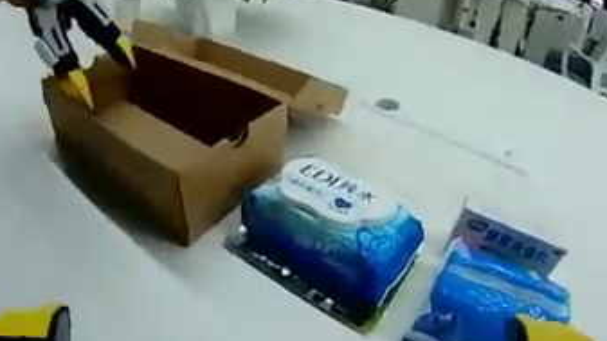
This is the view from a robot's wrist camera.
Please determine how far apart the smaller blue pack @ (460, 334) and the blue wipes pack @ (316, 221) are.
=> I'd say 5.8 in.
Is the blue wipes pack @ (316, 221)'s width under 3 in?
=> No
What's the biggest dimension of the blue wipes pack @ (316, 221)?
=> It measures roughly 5.5 in.
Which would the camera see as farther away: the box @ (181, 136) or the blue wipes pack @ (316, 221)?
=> The box is further away.
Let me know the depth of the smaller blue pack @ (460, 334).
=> 9.3 in.
